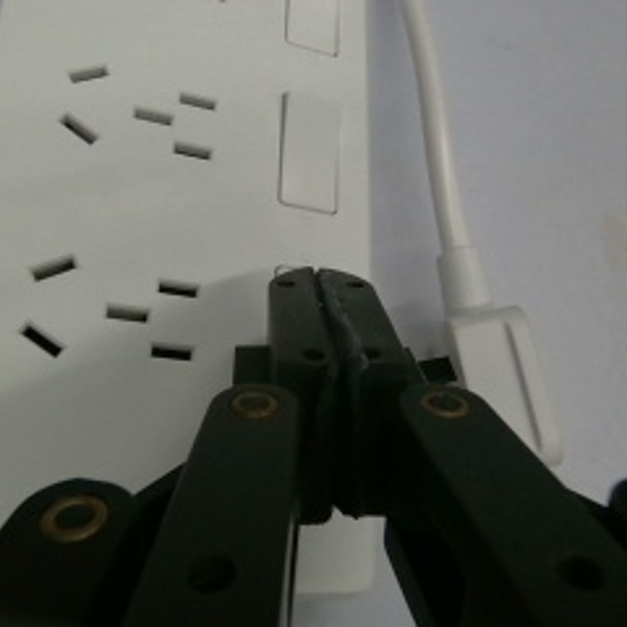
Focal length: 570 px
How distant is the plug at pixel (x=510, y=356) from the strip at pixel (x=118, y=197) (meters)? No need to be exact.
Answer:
0.09 m
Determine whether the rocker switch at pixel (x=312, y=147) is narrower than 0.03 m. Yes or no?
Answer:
yes
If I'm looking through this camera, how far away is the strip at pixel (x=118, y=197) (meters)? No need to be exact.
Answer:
0.11 m
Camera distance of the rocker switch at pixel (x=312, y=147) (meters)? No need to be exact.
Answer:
0.13 m
